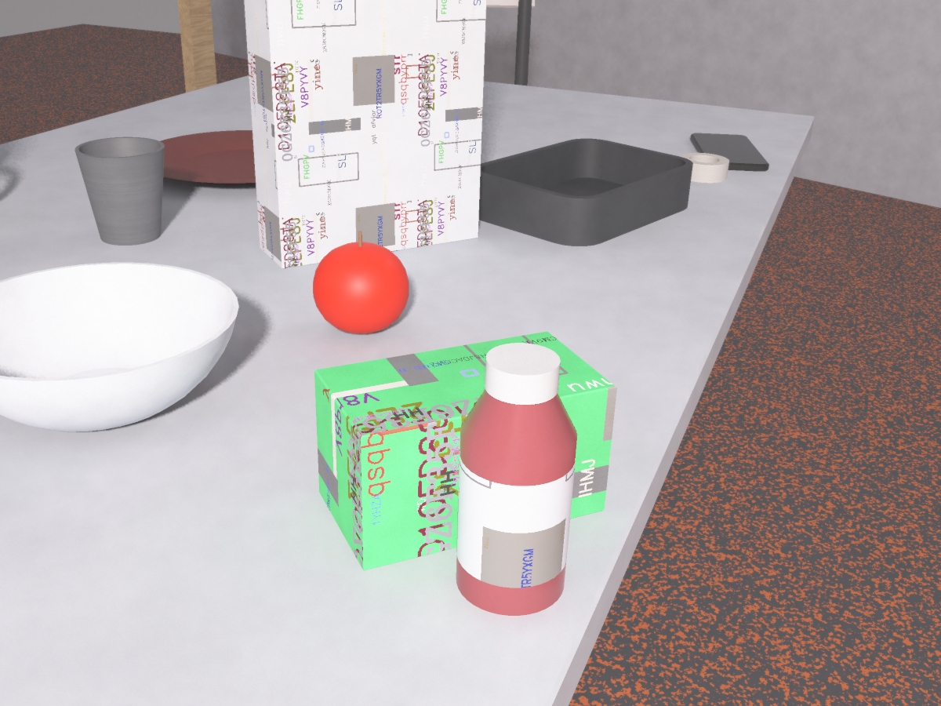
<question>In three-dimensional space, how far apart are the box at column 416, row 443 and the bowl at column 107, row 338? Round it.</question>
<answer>29 cm.</answer>
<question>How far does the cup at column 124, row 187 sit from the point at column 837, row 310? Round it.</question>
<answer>203 cm.</answer>
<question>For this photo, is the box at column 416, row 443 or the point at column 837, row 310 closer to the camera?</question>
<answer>The box at column 416, row 443.</answer>
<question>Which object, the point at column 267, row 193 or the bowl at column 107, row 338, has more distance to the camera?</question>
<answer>The point at column 267, row 193.</answer>
